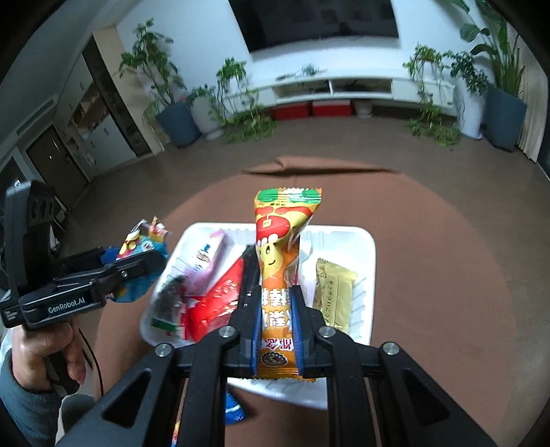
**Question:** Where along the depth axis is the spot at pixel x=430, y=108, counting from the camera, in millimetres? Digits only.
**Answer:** 1053

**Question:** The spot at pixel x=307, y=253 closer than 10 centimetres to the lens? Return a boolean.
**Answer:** false

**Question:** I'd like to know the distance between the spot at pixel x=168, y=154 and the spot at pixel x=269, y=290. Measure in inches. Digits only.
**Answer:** 108.8

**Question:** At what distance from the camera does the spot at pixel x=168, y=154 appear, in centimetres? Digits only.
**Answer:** 226.1

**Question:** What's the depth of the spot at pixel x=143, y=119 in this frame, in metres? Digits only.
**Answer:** 2.085

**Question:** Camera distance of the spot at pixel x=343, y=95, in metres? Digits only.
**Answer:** 1.373

